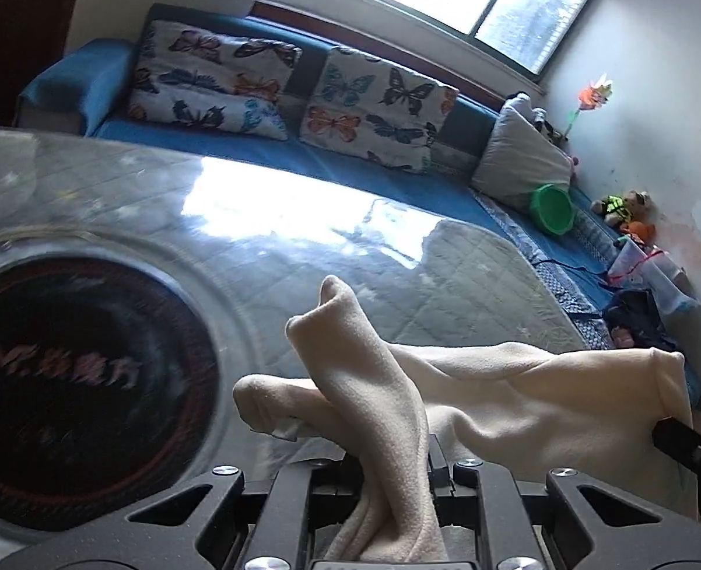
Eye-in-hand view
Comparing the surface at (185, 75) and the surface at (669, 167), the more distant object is the surface at (669, 167).
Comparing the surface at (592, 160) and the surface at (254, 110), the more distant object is the surface at (592, 160).
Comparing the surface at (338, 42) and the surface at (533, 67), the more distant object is the surface at (533, 67).
